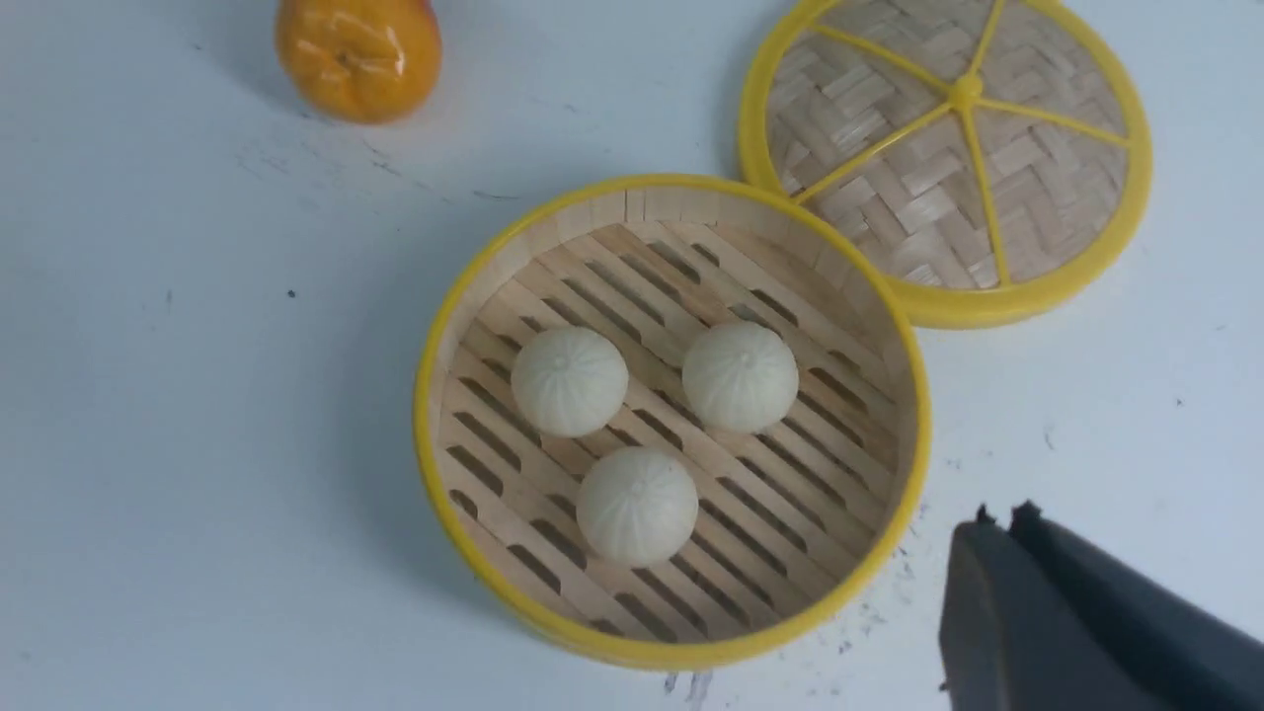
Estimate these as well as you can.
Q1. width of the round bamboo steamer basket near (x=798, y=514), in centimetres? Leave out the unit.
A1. 21.8

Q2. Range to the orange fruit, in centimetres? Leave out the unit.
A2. 44.7

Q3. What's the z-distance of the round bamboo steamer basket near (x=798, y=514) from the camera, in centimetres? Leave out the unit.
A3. 40.1

